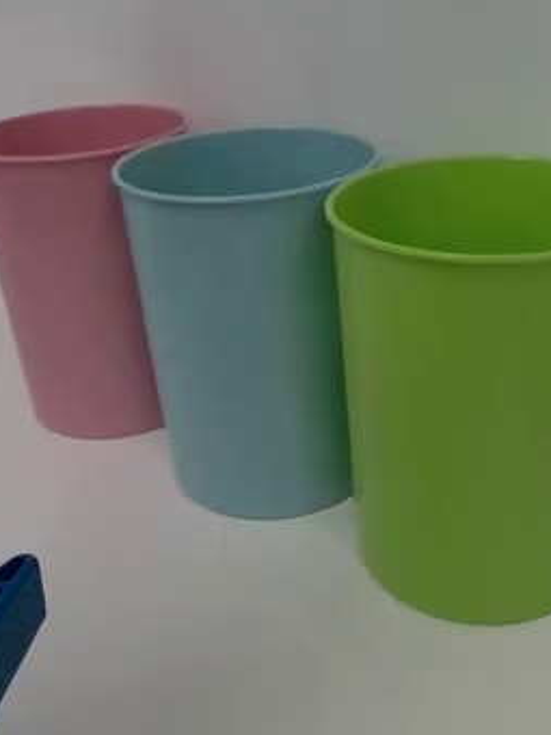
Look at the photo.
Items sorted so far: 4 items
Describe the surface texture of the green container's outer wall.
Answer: smooth and plain
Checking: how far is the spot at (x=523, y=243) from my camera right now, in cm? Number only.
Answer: 49.2
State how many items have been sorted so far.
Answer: 4 items
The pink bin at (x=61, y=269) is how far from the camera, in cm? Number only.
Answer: 60.2
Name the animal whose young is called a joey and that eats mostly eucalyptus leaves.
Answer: koala
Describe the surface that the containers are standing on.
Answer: a plain, pale surface
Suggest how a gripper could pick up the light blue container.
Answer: pinch its rim from above
